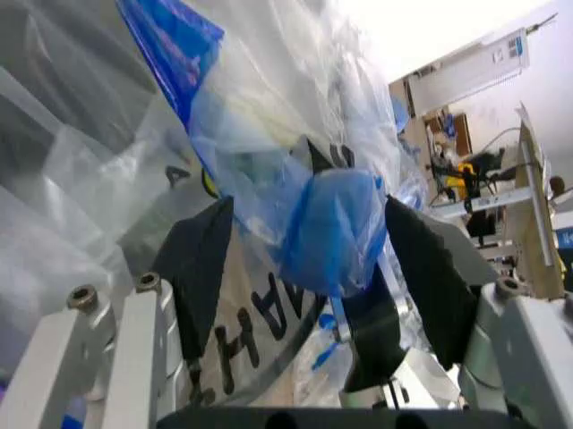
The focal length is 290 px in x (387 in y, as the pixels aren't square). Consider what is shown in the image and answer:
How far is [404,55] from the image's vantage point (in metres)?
0.583

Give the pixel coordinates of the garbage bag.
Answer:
(333, 225)

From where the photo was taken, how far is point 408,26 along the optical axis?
1.726ft

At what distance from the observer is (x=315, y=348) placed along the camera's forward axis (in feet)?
2.646
